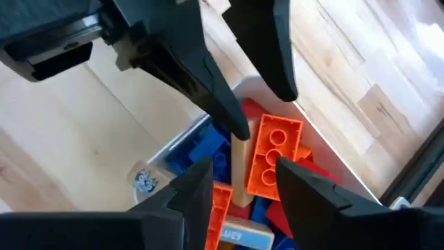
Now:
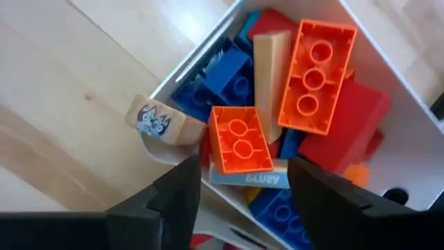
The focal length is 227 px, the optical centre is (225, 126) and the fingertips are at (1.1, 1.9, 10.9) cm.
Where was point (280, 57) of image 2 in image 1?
[250, 139]
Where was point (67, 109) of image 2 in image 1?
[75, 161]
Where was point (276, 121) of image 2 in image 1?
[246, 189]
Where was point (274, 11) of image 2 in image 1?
[252, 100]
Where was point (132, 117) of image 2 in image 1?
[131, 176]
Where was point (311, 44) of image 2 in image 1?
[270, 131]
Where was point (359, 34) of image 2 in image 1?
[306, 125]
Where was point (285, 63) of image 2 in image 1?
[253, 144]
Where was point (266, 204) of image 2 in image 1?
out of view
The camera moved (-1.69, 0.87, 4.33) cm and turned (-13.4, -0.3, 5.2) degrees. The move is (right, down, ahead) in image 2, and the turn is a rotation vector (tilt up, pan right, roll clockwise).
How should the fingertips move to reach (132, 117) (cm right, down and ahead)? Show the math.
Match in image 1: (131, 176)
Lens distortion: small, but the parallax is too slight for a reliable depth
Estimated depth ≈ 11.4 cm
Right of the camera = (x - centre x) × depth / focal length = (132 - 225) × 11.4 / 227 = -4.7 cm
Down from the camera = (y - centre y) × depth / focal length = (117 - 126) × 11.4 / 227 = -0.5 cm
Offset = (right, down, depth) - fingertips = (-4.7, -0.5, 11.4) - (1.1, 1.9, 10.9) = (-5.8, -2.4, 0.5) cm
Between the fingers? no
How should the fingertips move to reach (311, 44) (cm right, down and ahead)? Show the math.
Match in image 1: (270, 131)
Lens distortion: small
Without the rotation = (270, 131) rotated by (13.4, 0.3, -5.2) degrees = (270, 73)
Parallax in x = 270 - 311 = -41 px
Pixels from centre = 270 - 225 = 45 px
Depth = (focal length × move right - pixels from centre × move ahead) / parallax = (227 × (-1.69) - 45 × 4.33) / (-41) = (-383.63 - 194.85) / (-41) = -578.48 / (-41) = 14.1 cm
Right of the camera = (x - centre x) × depth / focal length = (311 - 225) × 14.1 / 227 = 5.3 cm
Down from the camera = (y - centre y) × depth / focal length = (44 - 126) × 14.1 / 227 = -5.1 cm
Offset = (right, down, depth) - fingertips = (5.3, -5.1, 14.1) - (1.1, 1.9, 10.9) = (4.2, -7.0, 3.2) cm
Between the fingers? no
